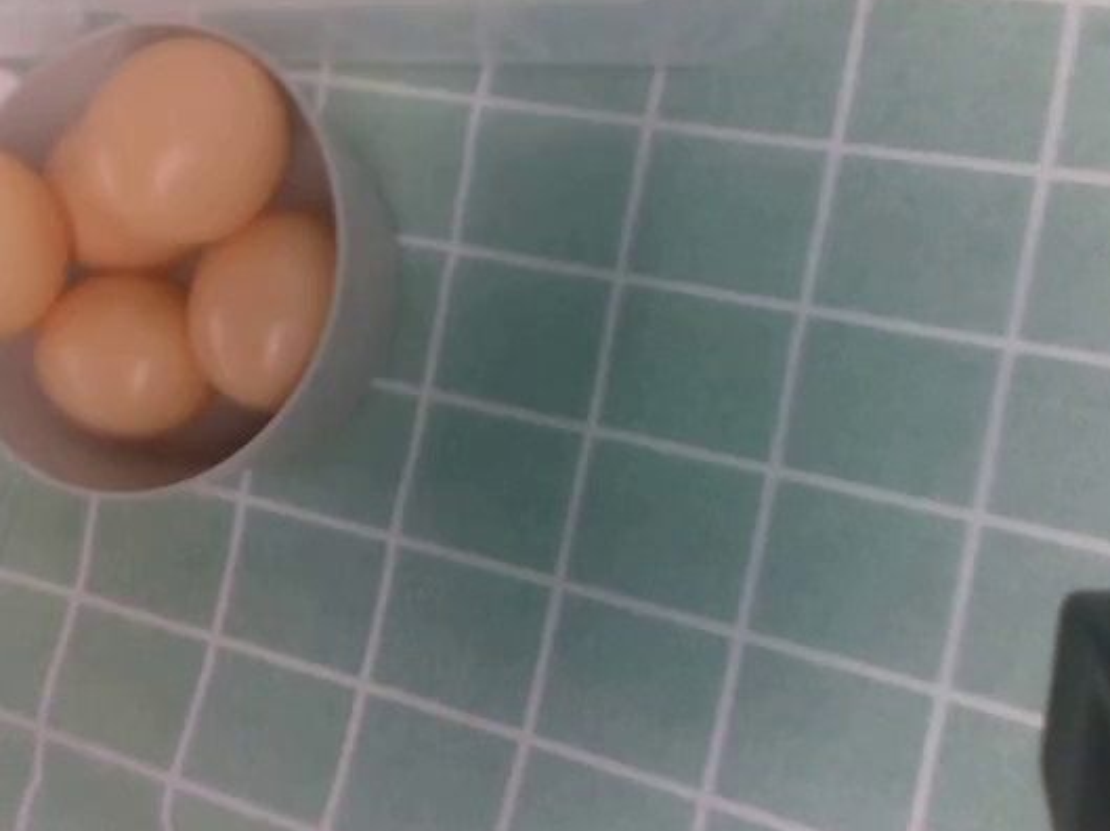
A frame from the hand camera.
the smooth tan-orange egg at 259,303 overall length ... 48 mm
lens-to-smooth tan-orange egg at 259,303 distance ... 294 mm
the smooth tan-orange egg at 259,303 grip opening ... 33 mm
